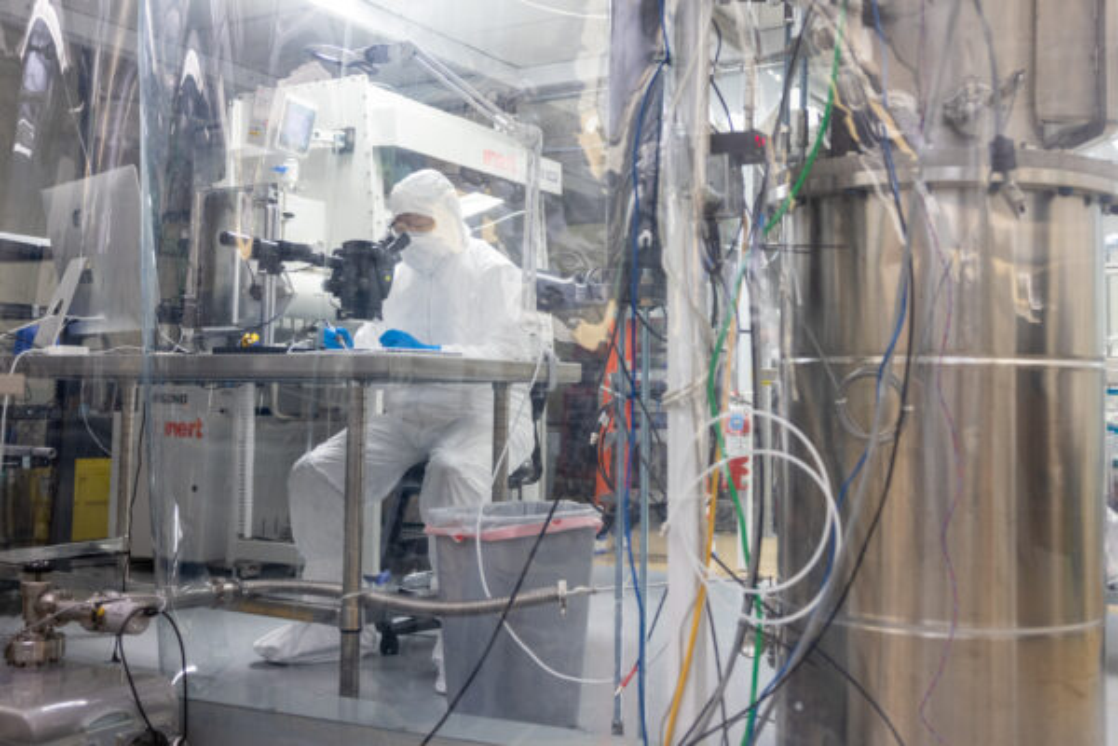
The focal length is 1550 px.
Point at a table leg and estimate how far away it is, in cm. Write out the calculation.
Pixel: (353, 543)
Edge pixels: (349, 696), (356, 383)
Size in pixels = √((356 − 349)² + (696 − 383)²) = 313 px
True size ≈ 78.9 cm
Distance = focal length × true size ÷ size in pixels = 1550 × 78.9 ÷ 313 = 390.7 cm
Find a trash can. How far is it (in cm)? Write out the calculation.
Pixel: (531, 625)
Edge pixels: (509, 502), (522, 720)
Size in pixels = √((522 − 509)² + (720 − 502)²) = 218 px
True size ≈ 51.0 cm
Distance = focal length × true size ÷ size in pixels = 1550 × 51.0 ÷ 218 = 362.6 cm
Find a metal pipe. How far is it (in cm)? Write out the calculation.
Pixel: (364, 599)
Edge pixels: (148, 595), (591, 592)
Size in pixels = √((591 − 148)² + (595 − 592)²) = 443 px
True size ≈ 115.6 cm
Distance = focal length × true size ÷ size in pixels = 1550 × 115.6 ÷ 443 = 404.5 cm
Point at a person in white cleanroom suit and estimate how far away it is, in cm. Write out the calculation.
Pixel: (416, 416)
Edge pixels: (315, 659), (457, 196)
Size in pixels = √((457 − 315)² + (659 − 196)²) = 484 px
True size ≈ 126.5 cm
Distance = focal length × true size ÷ size in pixels = 1550 × 126.5 ÷ 484 = 405.1 cm
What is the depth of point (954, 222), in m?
3.180
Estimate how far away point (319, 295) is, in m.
4.247
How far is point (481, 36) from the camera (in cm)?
381.7
